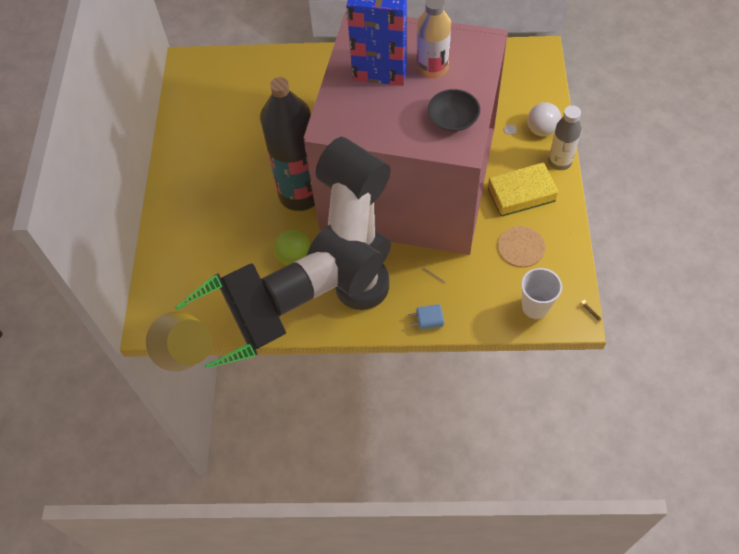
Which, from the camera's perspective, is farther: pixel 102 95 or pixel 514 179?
pixel 514 179

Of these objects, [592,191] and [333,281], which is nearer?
[333,281]

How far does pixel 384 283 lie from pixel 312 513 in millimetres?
462

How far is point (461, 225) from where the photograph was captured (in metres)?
1.503

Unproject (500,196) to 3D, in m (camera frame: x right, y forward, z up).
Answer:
(0.247, 1.604, 0.153)

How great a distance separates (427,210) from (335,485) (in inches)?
36.83

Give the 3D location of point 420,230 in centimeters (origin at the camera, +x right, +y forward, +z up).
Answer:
(9.4, 154.6, 8.5)

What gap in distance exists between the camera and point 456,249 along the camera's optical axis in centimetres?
157.7

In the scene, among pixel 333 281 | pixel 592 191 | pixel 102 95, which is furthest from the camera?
pixel 592 191

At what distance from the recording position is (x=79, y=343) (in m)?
2.366

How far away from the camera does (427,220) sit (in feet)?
4.961

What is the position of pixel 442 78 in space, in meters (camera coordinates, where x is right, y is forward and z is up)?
(0.125, 1.445, 0.339)

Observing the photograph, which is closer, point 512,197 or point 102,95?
point 102,95

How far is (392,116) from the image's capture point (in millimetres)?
1408

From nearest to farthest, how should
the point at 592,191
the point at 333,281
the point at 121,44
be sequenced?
the point at 333,281
the point at 121,44
the point at 592,191

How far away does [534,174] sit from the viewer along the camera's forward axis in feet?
5.331

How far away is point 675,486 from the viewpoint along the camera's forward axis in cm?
210.6

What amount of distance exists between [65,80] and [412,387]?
4.192 feet

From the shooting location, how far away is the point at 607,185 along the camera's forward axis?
2554 mm

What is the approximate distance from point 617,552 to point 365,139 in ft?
2.652

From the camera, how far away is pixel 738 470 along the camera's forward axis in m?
2.118

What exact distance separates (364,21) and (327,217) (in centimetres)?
39.0

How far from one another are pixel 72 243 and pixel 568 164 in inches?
36.72
